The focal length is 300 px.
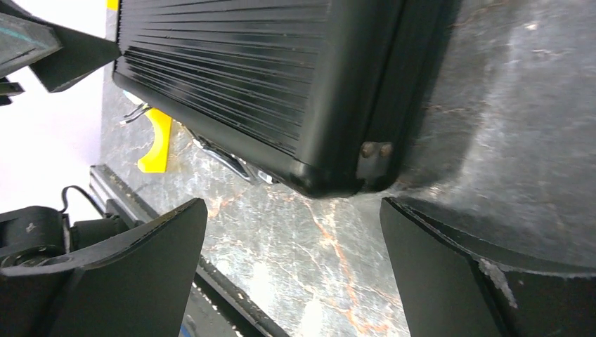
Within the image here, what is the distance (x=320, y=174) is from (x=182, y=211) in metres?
0.06

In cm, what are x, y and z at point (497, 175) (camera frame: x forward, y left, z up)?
(11.9, -7.9, -0.2)

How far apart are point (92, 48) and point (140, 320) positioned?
0.880ft

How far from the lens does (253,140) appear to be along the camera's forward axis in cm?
12.6

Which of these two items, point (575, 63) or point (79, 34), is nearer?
point (575, 63)

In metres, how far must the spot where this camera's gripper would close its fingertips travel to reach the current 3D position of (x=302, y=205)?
0.05

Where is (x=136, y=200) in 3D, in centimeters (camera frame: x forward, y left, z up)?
(45.4, 24.1, -4.6)

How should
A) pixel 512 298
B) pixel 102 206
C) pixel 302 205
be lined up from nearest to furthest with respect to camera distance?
1. pixel 512 298
2. pixel 302 205
3. pixel 102 206

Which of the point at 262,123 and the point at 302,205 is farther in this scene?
the point at 302,205

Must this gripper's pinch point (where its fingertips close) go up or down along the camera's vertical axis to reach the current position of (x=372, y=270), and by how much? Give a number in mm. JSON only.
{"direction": "down", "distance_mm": 36}

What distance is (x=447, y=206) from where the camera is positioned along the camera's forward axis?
0.13 metres

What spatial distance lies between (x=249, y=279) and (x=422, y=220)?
0.17 meters

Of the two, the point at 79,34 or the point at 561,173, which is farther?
the point at 79,34

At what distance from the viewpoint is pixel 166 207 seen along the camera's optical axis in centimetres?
36.9

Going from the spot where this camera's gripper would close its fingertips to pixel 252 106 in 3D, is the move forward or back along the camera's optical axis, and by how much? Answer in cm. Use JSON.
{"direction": "back", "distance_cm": 2.2}

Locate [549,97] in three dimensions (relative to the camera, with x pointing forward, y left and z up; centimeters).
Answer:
(10.7, -9.0, 2.6)

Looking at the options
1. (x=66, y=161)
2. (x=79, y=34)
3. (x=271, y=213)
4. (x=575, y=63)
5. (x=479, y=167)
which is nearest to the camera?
(x=575, y=63)

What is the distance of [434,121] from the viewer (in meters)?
0.14

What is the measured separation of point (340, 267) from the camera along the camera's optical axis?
17.6cm

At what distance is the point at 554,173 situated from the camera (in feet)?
0.35

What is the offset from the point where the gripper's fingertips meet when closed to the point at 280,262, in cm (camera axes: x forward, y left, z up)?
(6.4, 1.0, -4.9)

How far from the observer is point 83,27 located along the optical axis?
24.95 inches

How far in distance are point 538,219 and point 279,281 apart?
158 millimetres

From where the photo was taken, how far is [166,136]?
0.36 m

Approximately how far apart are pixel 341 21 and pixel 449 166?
0.08 meters

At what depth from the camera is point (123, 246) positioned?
0.284 ft
